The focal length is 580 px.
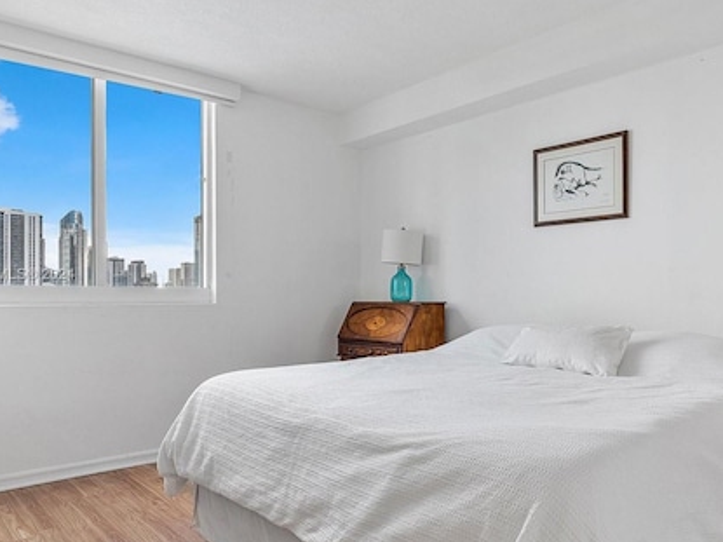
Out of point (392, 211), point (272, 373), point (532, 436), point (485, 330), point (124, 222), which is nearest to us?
point (532, 436)

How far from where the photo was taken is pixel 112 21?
3170 millimetres

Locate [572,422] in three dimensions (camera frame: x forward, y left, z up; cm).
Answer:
(154, -58, -41)

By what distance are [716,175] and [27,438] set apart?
153 inches

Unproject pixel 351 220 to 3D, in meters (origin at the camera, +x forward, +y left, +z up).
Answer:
(4.84, 0.07, 0.41)

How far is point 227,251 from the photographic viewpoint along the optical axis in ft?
13.6

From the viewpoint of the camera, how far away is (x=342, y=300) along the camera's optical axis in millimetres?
4758

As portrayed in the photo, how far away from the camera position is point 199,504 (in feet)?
8.09

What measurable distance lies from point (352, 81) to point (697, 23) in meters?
2.14

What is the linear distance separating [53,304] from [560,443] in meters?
3.12

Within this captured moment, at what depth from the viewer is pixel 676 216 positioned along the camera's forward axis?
287cm

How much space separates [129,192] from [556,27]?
277 centimetres

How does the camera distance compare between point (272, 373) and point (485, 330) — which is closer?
point (272, 373)

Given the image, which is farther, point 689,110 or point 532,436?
point 689,110

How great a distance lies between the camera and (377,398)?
6.46ft

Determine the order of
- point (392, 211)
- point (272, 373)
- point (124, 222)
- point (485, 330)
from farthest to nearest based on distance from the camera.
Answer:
point (392, 211) → point (124, 222) → point (485, 330) → point (272, 373)

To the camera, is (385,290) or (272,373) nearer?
(272,373)

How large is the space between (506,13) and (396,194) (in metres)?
1.81

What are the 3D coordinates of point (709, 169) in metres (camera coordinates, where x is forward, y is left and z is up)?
(2.75, -1.72, 0.50)

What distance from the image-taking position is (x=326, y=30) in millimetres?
3209

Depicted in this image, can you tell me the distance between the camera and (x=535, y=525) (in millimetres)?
1145

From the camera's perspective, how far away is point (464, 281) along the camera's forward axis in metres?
3.98

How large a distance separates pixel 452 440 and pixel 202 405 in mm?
1251
